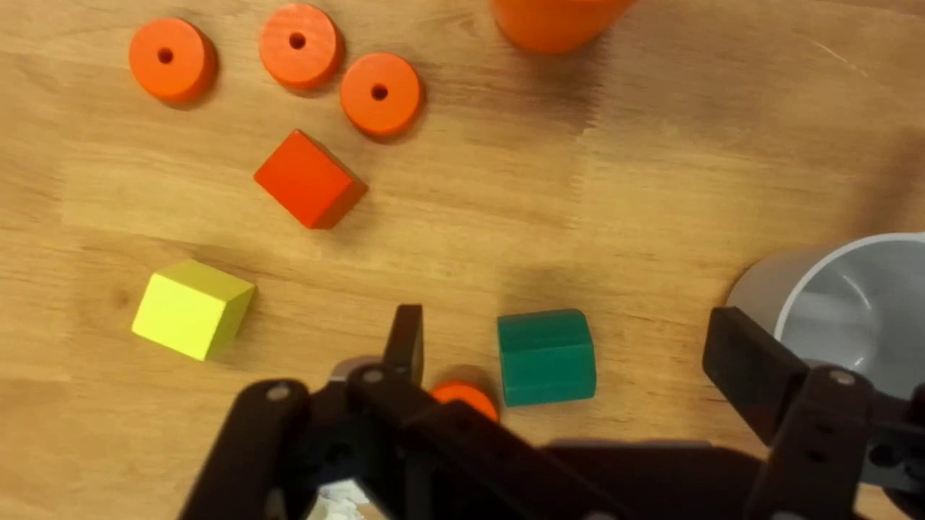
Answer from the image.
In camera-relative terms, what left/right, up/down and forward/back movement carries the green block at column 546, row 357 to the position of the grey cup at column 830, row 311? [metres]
right 0.137, up 0.016 and forward 0.031
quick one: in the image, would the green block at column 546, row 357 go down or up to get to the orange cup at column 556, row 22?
up
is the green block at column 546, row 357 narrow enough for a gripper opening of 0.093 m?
Yes.
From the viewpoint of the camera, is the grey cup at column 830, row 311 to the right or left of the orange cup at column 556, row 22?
right
